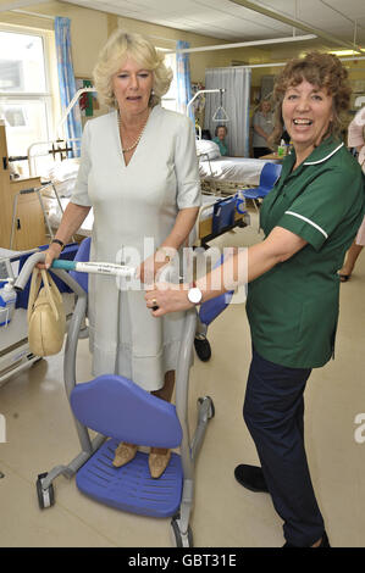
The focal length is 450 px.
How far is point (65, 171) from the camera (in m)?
5.20
